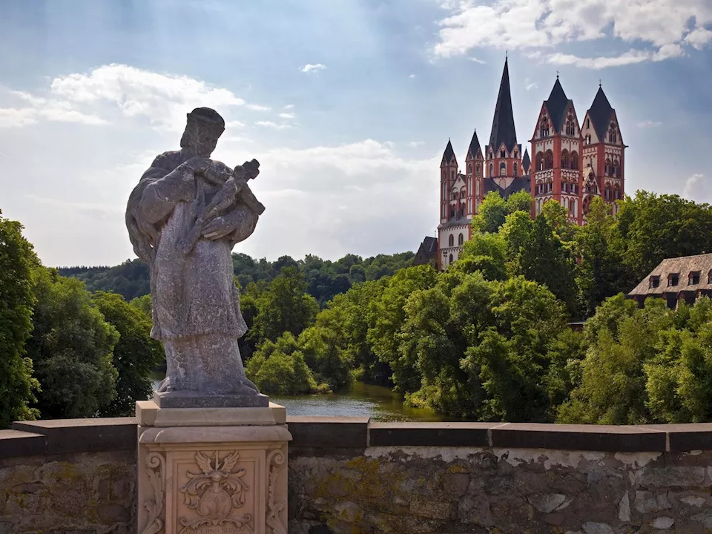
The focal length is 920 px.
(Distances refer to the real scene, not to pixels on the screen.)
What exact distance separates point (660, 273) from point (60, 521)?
50.7 m

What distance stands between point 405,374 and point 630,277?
20.3m

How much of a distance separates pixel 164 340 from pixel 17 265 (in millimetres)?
16397

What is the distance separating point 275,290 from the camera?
7975cm

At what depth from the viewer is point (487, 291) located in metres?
44.8

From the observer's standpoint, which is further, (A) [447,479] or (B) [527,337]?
(B) [527,337]

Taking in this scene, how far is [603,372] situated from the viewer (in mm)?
32691

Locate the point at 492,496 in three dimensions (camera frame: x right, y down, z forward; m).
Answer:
(0.87, 1.46, 5.88)

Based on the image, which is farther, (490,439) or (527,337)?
(527,337)

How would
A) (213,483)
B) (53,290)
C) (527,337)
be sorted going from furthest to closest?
(527,337) → (53,290) → (213,483)

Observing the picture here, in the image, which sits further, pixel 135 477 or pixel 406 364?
pixel 406 364

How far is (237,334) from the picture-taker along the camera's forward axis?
5.51 m

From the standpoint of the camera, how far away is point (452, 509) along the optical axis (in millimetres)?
5897

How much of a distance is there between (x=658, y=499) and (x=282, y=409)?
2407mm

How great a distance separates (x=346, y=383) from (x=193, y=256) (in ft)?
191

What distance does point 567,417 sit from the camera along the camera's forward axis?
34.0 metres

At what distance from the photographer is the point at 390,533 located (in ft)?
19.5

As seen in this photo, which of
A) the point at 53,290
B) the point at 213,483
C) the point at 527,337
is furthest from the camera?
the point at 527,337

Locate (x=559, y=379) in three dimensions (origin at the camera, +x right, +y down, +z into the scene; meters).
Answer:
(8.17, 4.51, 37.15)

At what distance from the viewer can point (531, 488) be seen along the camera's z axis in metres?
5.84

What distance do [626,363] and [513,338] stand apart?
859 cm

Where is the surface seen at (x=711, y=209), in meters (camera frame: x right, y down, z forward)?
(23.34, -3.77, 60.94)

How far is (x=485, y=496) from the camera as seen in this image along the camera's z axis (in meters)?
5.89
